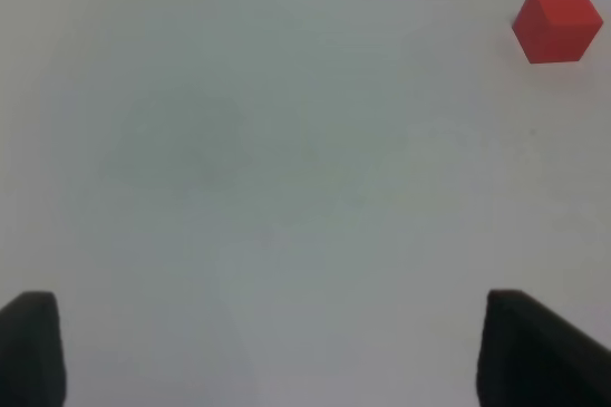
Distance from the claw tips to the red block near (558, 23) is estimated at 0.42 m.
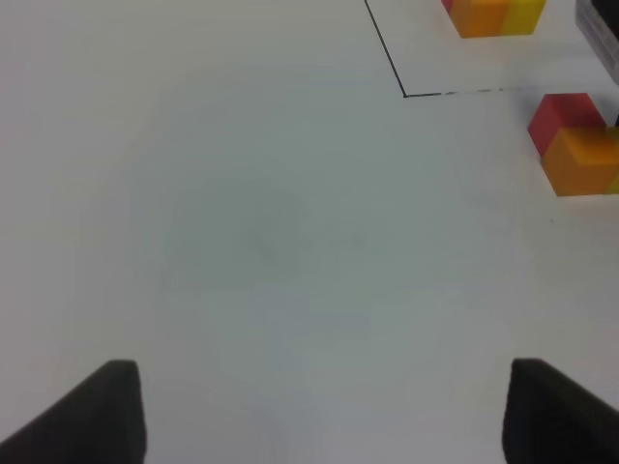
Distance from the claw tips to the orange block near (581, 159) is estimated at 0.40 m.
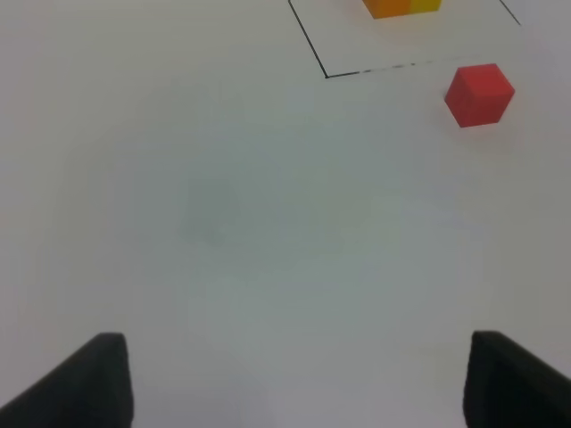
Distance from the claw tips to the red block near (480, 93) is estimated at 0.41 m.
